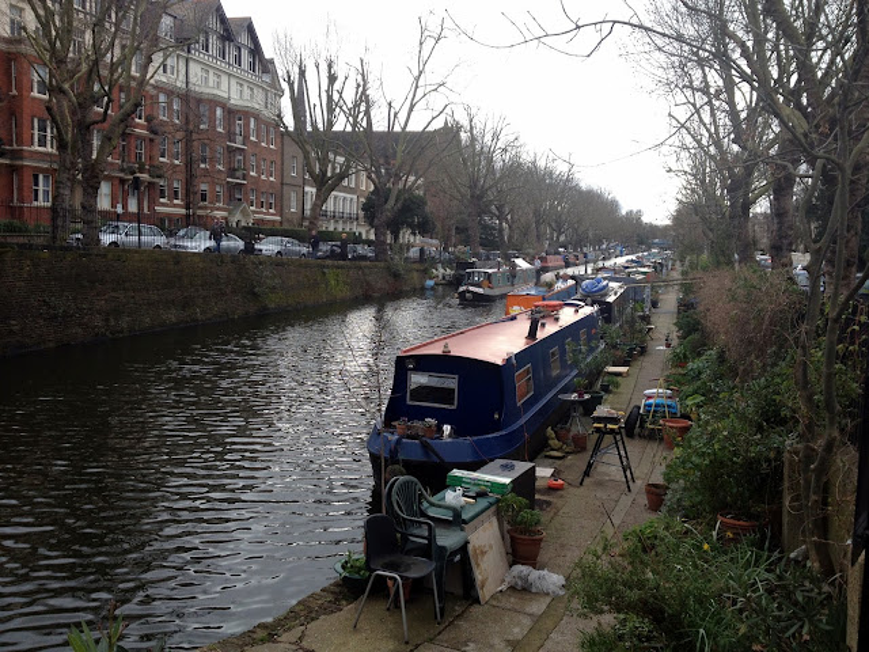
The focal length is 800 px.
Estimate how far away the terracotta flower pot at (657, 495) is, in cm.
943.8
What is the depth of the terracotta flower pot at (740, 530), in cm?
693.4
